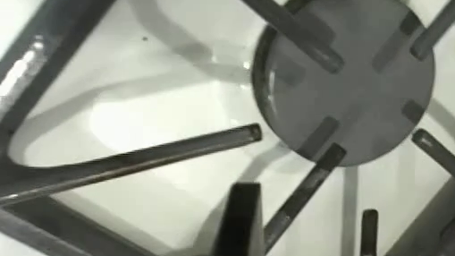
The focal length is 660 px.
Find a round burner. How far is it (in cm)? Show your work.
Pixel: (356, 108)
Edge pixels: (288, 145), (400, 2)
Span in the image = sqrt((400 - 288)^2 + (145 - 2)^2) = 182 px
Actual span: about 7.9 cm
Depth = focal length * actual span / span in the image = 660 * 7.9 / 182 = 28.6 cm
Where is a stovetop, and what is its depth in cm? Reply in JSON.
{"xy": [312, 10], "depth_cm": 27.3}
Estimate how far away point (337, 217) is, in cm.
34.4
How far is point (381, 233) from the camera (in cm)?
35.7
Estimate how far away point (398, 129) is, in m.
0.303
